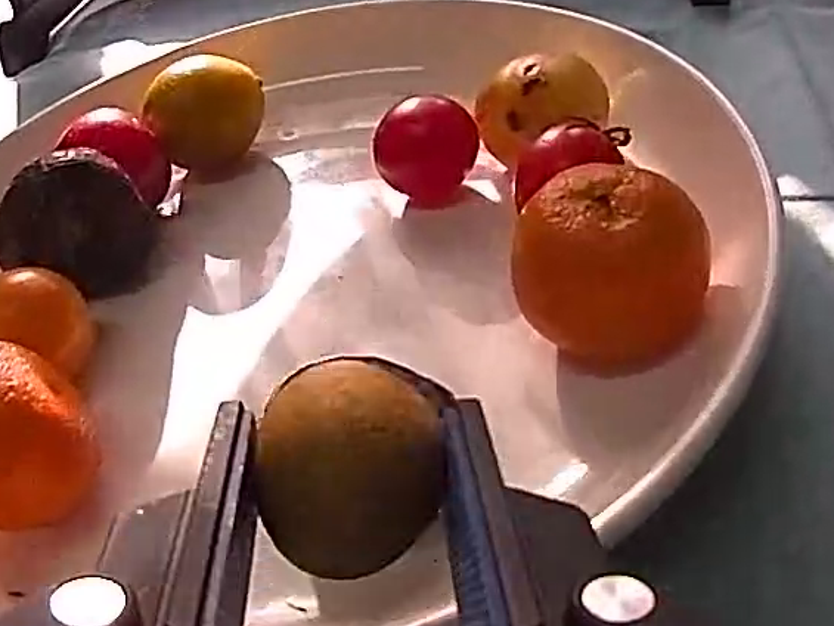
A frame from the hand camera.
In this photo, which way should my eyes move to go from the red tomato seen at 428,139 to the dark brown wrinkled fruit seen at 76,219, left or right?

Left.

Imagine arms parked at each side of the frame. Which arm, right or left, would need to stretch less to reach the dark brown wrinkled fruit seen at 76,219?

Left.

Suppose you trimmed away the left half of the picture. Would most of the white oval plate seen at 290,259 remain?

No.

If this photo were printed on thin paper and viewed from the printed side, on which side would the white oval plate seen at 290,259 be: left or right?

Left.

